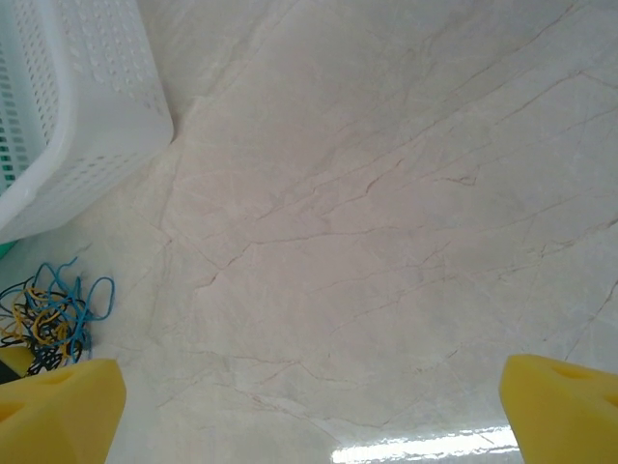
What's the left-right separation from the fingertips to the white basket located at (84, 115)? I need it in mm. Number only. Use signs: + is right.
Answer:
-117
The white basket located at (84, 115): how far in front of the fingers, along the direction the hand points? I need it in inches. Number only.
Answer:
5.3
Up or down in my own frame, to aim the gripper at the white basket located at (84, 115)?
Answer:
up
